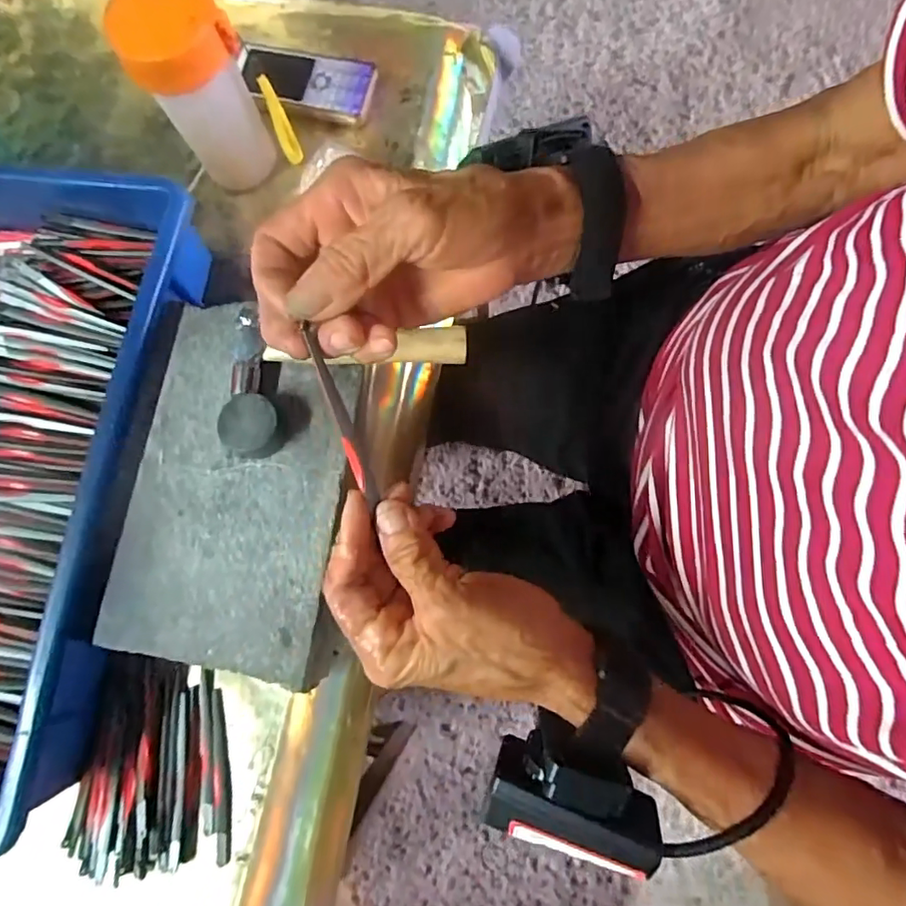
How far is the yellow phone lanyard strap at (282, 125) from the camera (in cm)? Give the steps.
Opposite edges: (259, 74), (299, 165)
Real size ≈ 7.7 cm
Size in the image = sqrt((299 - 259)^2 + (165 - 74)^2) = 99 px
Focal length ≈ 560 px
Distance = focal length * real size / size in the image = 560 * 7.7 / 99 = 43.6 cm
